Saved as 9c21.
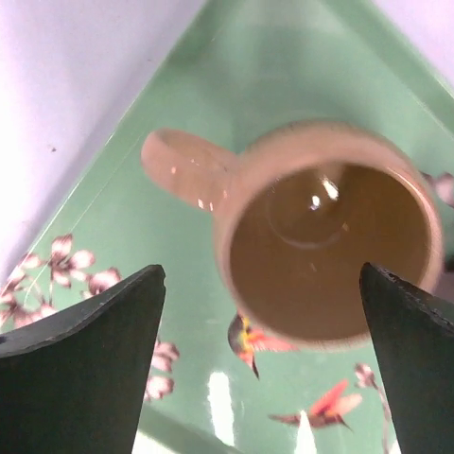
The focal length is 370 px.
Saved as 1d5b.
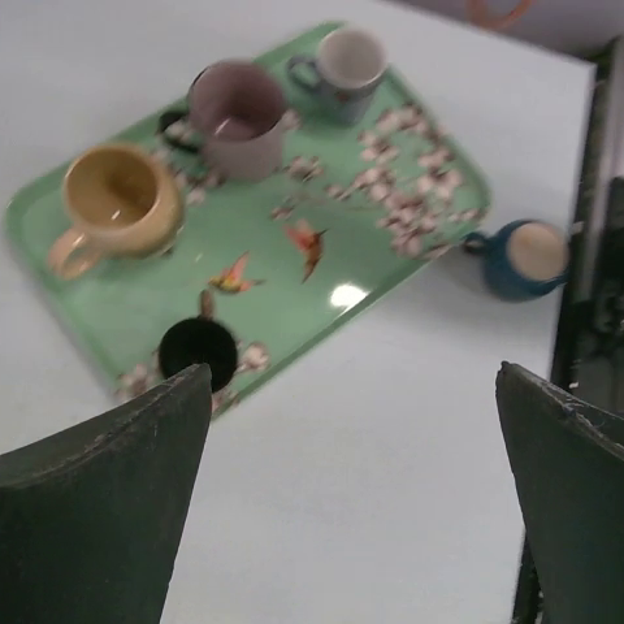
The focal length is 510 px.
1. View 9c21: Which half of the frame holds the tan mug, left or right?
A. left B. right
B
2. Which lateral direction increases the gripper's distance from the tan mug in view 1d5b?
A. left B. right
B
